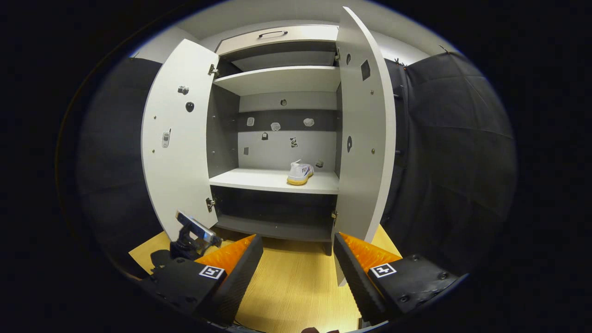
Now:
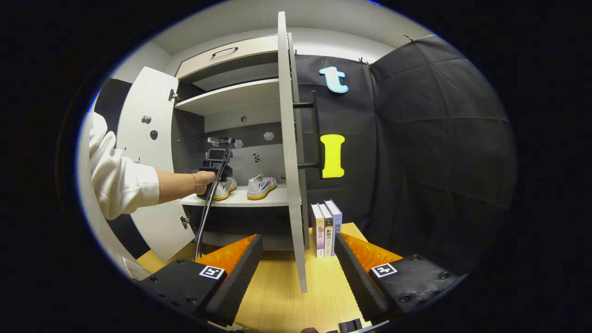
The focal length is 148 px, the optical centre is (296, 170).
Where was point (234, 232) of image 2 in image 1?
[263, 219]
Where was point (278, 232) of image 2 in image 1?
[309, 221]
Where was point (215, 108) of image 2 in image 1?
[253, 89]
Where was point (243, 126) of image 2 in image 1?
[282, 109]
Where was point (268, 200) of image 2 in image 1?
[308, 186]
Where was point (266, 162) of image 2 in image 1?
[303, 148]
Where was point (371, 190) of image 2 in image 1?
[395, 189]
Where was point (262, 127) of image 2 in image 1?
[303, 113]
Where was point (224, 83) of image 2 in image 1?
[263, 66]
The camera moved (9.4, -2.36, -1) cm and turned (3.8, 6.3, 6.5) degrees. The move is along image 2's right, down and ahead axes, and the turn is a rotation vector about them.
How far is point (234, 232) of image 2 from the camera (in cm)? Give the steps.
Same point in image 1: (263, 219)
Lens distortion: too large to triangulate
Depth ≈ 55.9 cm
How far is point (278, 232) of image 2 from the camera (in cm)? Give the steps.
Same point in image 1: (309, 221)
Lens distortion: too large to triangulate
Depth ≈ 56.5 cm
